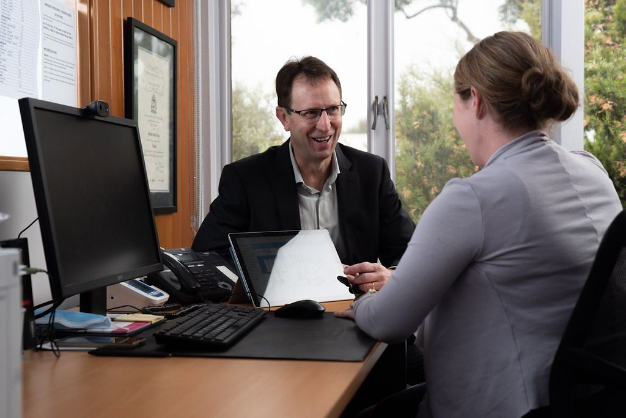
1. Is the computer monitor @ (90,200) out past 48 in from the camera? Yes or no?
Yes.
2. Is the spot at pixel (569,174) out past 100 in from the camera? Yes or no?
No.
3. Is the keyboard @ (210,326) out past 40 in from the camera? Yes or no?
Yes.
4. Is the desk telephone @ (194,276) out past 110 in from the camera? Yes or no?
No.
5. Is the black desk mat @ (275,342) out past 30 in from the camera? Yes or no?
Yes.
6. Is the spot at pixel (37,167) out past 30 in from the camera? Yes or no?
Yes.
